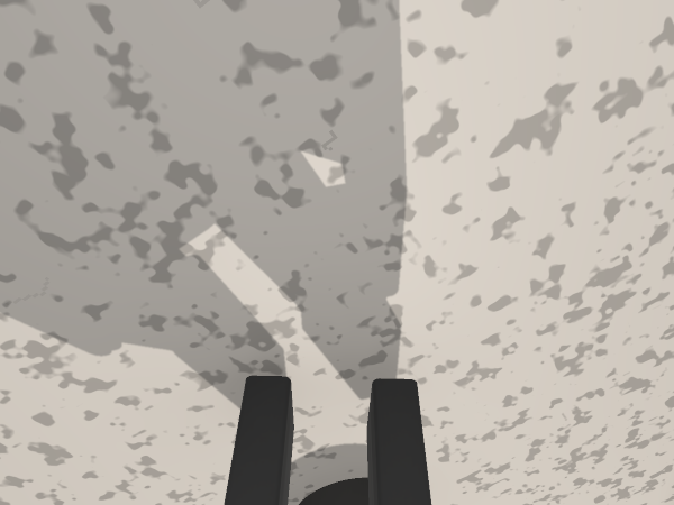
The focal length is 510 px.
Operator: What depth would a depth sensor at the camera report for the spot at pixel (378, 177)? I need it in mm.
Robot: 100 millimeters.
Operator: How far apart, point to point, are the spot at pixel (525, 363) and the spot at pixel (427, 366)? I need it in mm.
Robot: ~29 millimeters
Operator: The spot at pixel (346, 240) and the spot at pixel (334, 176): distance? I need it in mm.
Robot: Roughly 16 millimeters.
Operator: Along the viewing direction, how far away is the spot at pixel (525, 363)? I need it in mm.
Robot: Somewhere near 142 millimeters.
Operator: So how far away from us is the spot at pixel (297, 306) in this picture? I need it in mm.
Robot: Somewhere near 116 millimeters.
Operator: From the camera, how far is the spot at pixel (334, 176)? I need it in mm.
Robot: Maybe 98 millimeters.
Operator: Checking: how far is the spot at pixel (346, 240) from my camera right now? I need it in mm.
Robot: 107 millimeters or so.
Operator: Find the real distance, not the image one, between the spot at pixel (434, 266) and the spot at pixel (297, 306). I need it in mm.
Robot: About 33 millimeters, straight-line.
